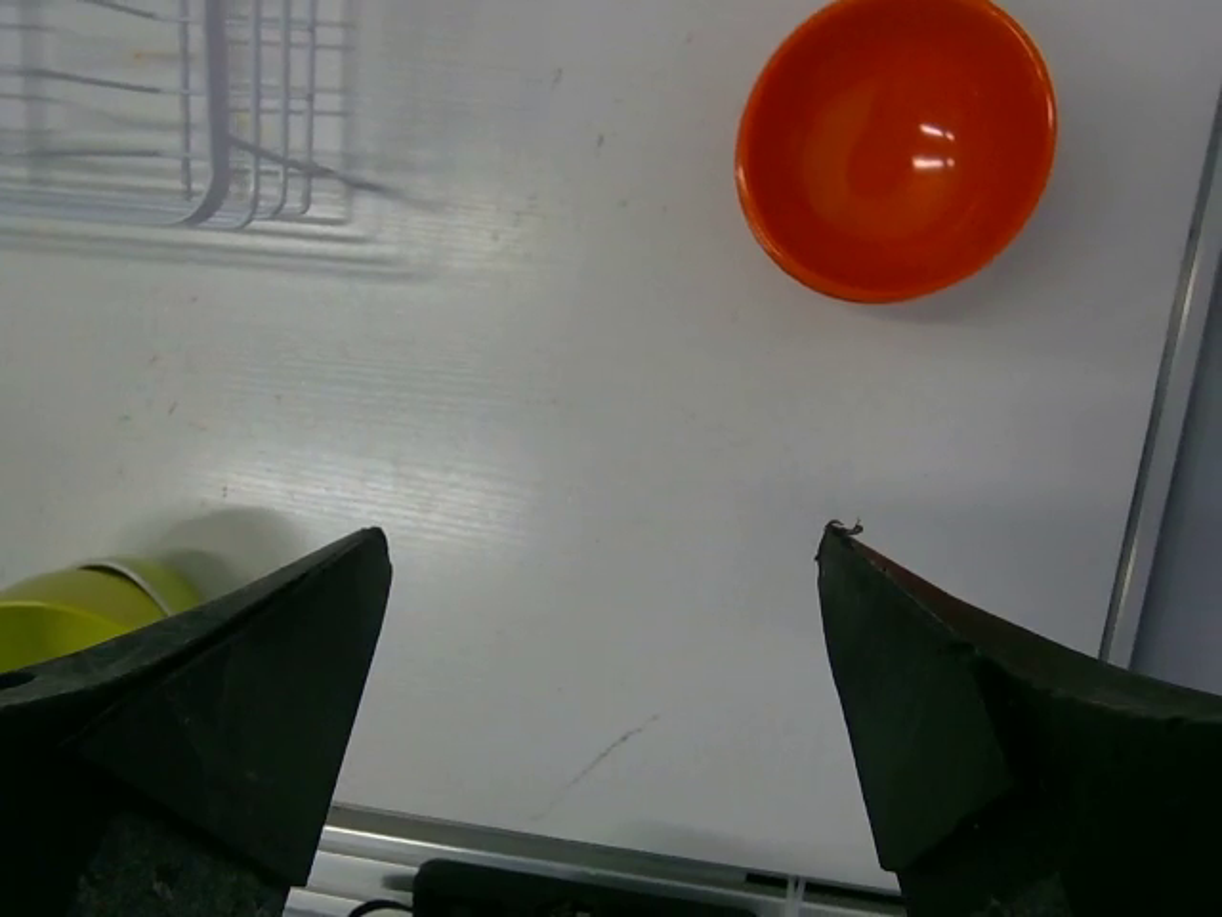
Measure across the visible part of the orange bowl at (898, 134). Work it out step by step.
Physical size: about 11.4 cm
Edges: (737, 151), (1053, 151)
Apparent size = 1053 - 737 = 316 px
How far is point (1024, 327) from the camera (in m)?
0.343
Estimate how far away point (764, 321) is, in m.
0.357
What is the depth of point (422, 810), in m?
0.431
